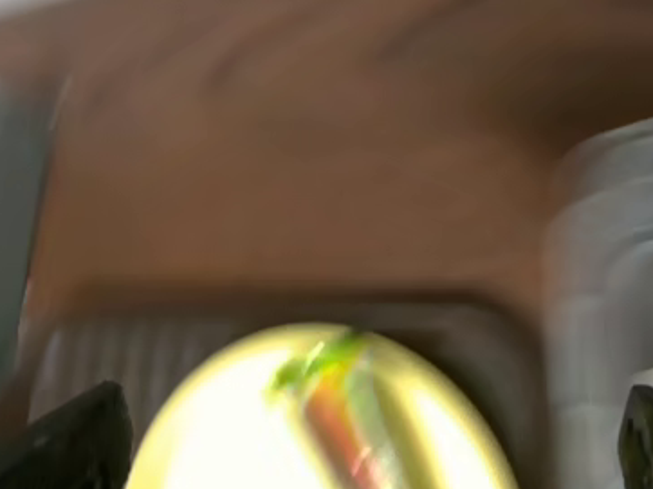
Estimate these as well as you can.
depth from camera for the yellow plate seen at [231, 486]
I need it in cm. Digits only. 27.5
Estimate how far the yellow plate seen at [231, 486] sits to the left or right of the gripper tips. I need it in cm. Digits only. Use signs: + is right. -6.5
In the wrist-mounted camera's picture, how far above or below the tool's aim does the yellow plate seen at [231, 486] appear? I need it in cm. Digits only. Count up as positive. -15.7
